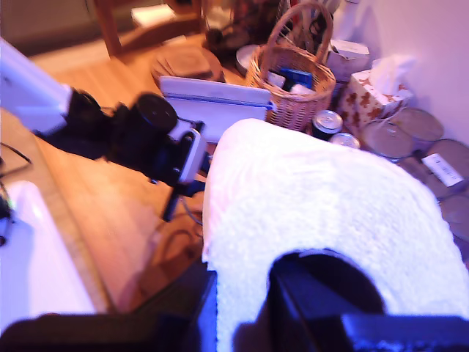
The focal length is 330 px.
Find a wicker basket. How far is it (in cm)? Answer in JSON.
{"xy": [295, 111], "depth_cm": 72.7}
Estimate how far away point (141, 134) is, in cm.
42.5
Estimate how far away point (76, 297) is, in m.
0.520
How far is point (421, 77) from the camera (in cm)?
73.9
